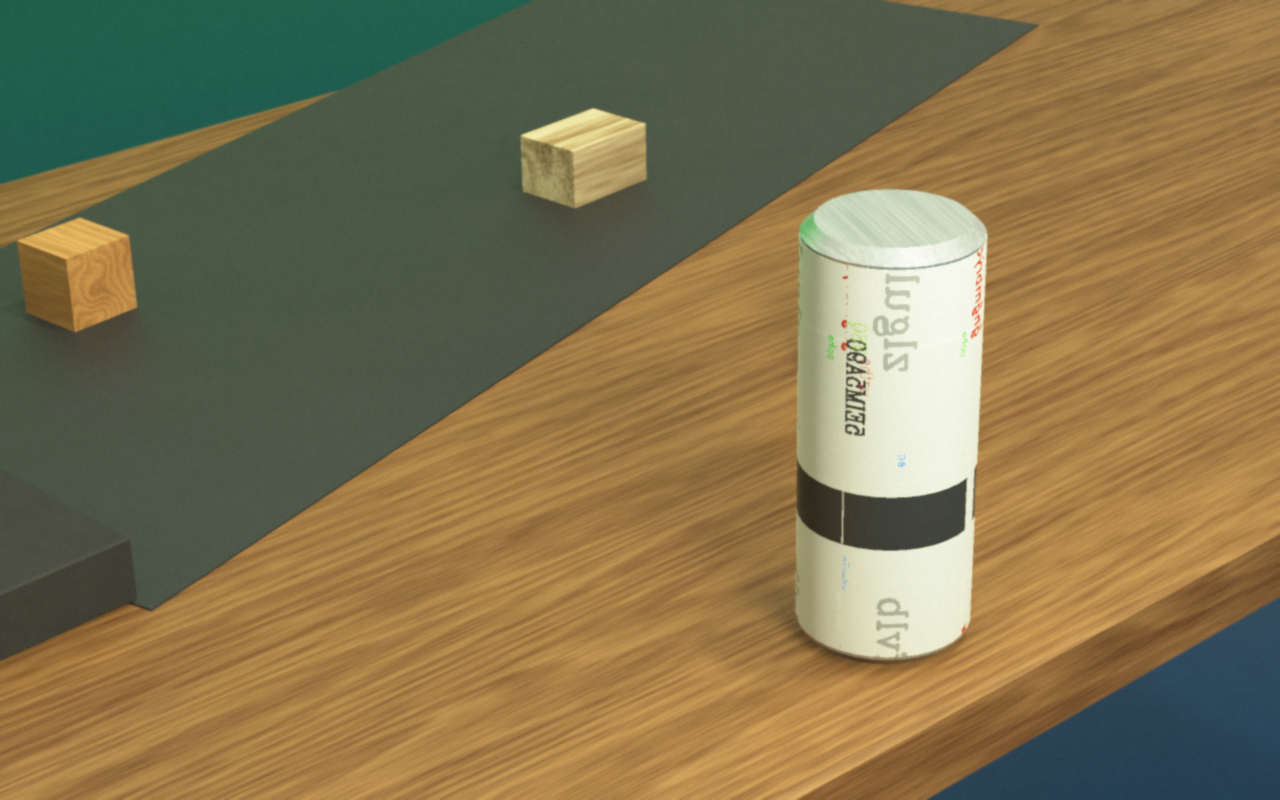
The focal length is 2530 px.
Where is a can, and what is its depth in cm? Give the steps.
Pixel: (888, 422)
Edge pixels: (886, 663), (893, 190)
Size in the image = √((893 - 886)² + (663 - 190)²) = 473 px
Physical size ≈ 14.0 cm
Distance from the camera = focal length × physical size / size in the image = 2530 × 14.0 / 473 = 74.9 cm
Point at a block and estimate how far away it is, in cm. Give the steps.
Pixel: (583, 157)
Edge pixels: (523, 180), (645, 135)
Size in the image = √((645 - 523)² + (180 - 135)²) = 130 px
Physical size ≈ 5.7 cm
Distance from the camera = focal length × physical size / size in the image = 2530 × 5.7 / 130 = 110.9 cm
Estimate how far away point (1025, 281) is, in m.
1.01
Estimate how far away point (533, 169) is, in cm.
110.3
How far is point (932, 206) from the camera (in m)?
0.72
